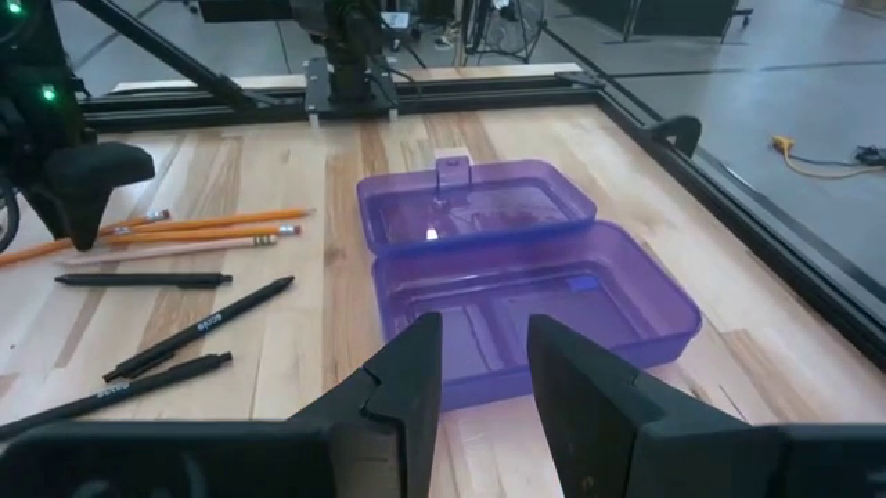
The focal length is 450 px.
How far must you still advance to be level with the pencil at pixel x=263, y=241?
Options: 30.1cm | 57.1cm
30.1cm
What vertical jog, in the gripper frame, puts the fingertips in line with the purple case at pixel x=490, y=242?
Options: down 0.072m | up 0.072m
down 0.072m
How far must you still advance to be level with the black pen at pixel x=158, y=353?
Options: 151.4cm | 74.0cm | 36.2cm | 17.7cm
17.7cm
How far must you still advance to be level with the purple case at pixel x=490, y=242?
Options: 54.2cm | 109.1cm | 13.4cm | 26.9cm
26.9cm
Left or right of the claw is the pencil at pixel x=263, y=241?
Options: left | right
left
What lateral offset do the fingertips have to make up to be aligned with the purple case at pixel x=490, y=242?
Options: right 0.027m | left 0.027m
right 0.027m
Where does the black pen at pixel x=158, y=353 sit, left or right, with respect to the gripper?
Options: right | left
left
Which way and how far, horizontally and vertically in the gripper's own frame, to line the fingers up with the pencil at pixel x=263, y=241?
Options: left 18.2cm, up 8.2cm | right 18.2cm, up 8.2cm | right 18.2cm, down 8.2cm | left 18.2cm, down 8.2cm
left 18.2cm, down 8.2cm
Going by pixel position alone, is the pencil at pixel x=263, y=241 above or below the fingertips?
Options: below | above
above
